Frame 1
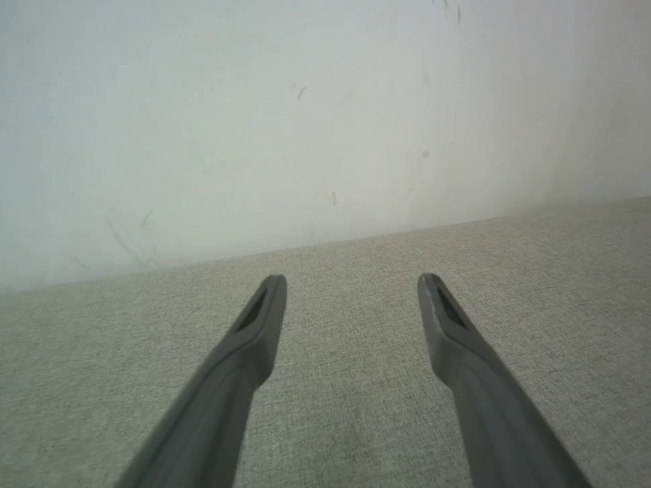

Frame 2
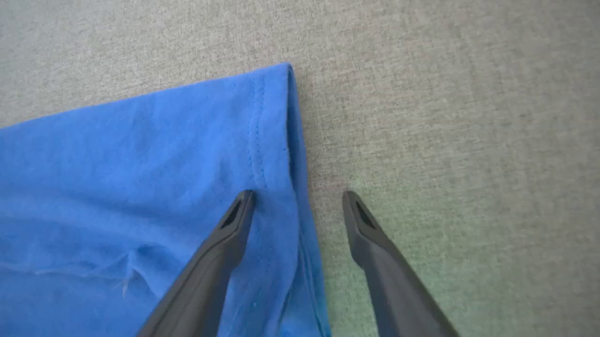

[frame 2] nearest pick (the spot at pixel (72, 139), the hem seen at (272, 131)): the hem seen at (272, 131)
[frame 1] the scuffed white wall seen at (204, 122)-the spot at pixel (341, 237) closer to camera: the scuffed white wall seen at (204, 122)
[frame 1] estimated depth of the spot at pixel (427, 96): 39.0 centimetres
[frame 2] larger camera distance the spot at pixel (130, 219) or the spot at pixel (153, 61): the spot at pixel (153, 61)
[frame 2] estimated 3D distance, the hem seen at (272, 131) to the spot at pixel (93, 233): 10.6 centimetres
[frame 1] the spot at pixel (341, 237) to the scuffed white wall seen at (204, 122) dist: 21.9 centimetres
